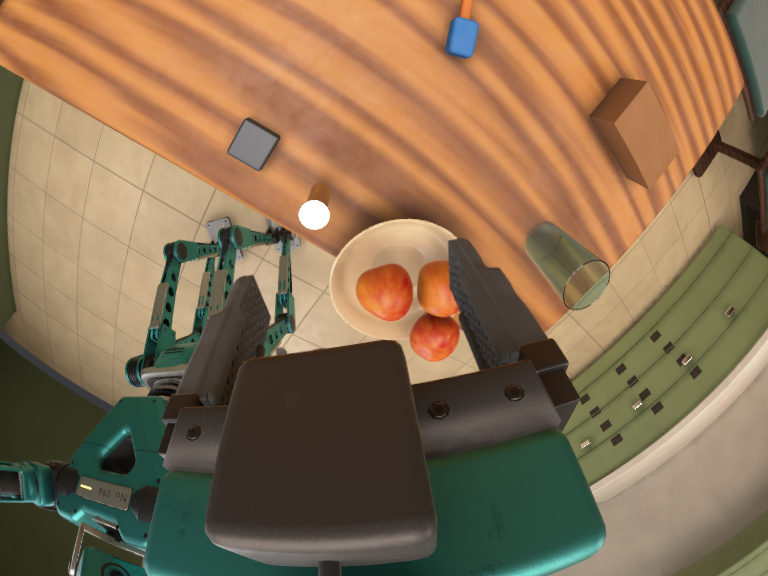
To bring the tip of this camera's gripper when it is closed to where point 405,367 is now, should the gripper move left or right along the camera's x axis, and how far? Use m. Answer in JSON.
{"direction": "right", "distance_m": 0.019}

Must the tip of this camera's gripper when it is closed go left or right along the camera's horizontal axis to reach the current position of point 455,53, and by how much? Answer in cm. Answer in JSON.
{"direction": "right", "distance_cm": 8.9}

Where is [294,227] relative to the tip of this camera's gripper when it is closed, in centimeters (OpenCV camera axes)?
(-9.7, -7.2, 23.3)

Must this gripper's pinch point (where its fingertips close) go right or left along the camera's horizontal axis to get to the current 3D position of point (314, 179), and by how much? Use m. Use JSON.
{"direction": "left", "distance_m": 0.066}

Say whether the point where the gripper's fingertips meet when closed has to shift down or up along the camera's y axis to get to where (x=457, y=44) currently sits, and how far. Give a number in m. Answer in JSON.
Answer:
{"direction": "up", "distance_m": 0.246}

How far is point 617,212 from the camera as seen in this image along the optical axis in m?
0.41

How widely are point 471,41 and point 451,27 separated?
2.7cm

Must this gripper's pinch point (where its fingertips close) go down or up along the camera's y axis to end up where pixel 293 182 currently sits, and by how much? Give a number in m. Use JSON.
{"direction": "up", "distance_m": 0.121}

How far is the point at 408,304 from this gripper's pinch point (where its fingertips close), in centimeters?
19.2

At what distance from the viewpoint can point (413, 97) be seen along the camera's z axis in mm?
313

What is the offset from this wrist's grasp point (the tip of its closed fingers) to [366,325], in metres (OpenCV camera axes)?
(-0.009, 0.055, 0.284)

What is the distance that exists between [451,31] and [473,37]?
0.02m

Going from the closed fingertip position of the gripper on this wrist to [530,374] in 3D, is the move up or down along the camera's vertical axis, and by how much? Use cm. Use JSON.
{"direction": "down", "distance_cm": 2.4}

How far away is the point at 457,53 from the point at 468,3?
6.7cm

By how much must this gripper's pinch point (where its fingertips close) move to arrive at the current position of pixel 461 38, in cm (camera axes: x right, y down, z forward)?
(9.5, -25.2, 9.8)

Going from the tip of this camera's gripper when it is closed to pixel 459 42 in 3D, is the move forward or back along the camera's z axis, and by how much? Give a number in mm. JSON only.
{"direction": "forward", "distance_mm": 101}

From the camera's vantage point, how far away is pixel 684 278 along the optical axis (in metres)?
1.62

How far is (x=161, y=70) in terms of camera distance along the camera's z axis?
0.822 ft

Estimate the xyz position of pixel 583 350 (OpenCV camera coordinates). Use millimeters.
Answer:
(1457, 456, 2018)

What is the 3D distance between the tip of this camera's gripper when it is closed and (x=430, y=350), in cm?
24.2
